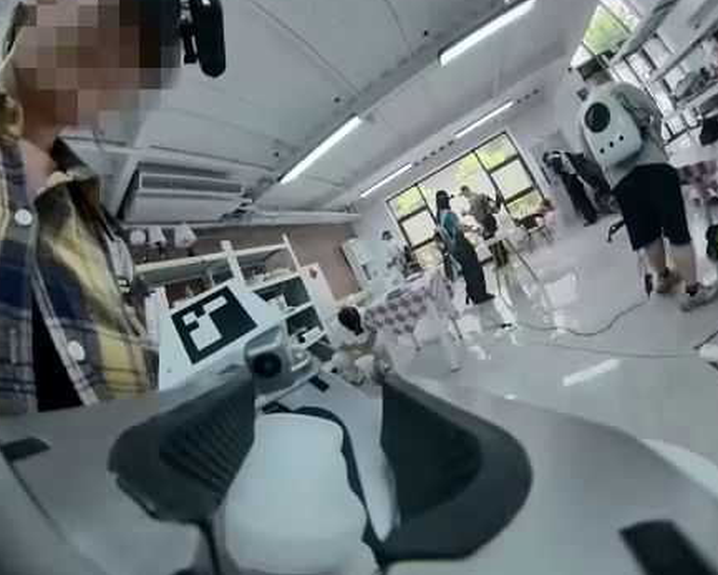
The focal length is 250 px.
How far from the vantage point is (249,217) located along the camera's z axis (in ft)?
10.683

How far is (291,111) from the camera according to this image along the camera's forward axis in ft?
6.790

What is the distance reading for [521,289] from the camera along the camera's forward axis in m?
3.015

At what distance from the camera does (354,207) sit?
527.8cm

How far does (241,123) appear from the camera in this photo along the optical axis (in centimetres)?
187.6

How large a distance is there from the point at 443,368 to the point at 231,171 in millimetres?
3096

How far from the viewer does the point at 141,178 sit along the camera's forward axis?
1530mm

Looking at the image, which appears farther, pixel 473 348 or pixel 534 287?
pixel 534 287

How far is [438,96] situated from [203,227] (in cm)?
377.5

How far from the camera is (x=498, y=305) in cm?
293.2

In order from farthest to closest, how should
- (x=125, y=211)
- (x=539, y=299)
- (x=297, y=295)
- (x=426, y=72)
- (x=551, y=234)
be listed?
(x=551, y=234) → (x=297, y=295) → (x=539, y=299) → (x=426, y=72) → (x=125, y=211)

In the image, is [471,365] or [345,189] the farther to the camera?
[345,189]

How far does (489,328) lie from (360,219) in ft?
11.947

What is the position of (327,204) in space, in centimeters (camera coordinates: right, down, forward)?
(-59.4, -161.4, 469.0)

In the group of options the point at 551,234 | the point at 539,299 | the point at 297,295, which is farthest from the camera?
the point at 551,234

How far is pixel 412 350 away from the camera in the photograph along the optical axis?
2.964 meters

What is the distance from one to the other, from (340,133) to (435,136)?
2329 mm

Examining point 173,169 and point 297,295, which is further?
point 297,295

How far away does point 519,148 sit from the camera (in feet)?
14.708

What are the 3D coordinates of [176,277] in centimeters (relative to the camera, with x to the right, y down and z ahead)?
(-179.5, -5.3, 209.9)

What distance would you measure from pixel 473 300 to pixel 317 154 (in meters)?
2.723

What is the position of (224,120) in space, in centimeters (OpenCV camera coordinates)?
(-116.8, -148.3, 172.1)

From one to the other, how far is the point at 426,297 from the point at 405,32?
2.401 metres
